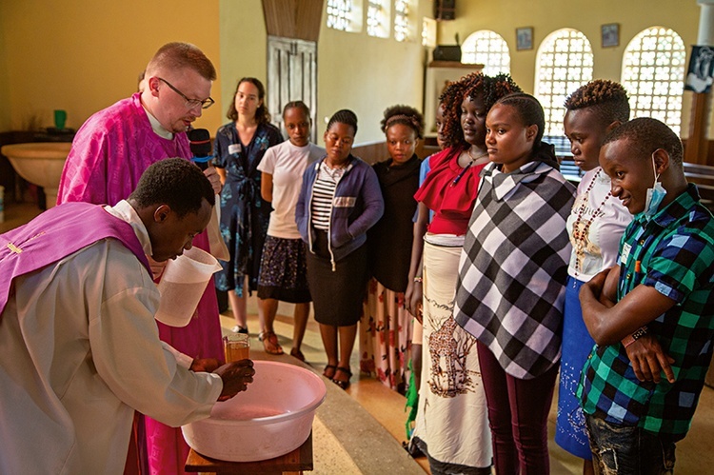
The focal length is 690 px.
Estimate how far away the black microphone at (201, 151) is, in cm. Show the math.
Opposite edges: (197, 128), (205, 170)
Actual span across the line of sight ~ 14.7 cm
Span in pixels = sqrt((205 - 197)**2 + (170 - 128)**2) = 43 px
Depth = focal length * actual span / span in pixels = 690 * 14.7 / 43 = 235.9 cm
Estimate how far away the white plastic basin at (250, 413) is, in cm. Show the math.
Opposite edges: (182, 426), (312, 425)
Actual span across the line of sight ~ 31.1 cm
Span in pixels = sqrt((312 - 182)**2 + (426 - 425)**2) = 130 px
Depth = focal length * actual span / span in pixels = 690 * 31.1 / 130 = 165.1 cm
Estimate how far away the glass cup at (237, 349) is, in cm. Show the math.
Opposite edges: (236, 332), (236, 361)
Actual span across the line of sight ~ 7.7 cm
Span in pixels = 361 - 332 = 29 px
Depth = focal length * actual span / span in pixels = 690 * 7.7 / 29 = 183.2 cm
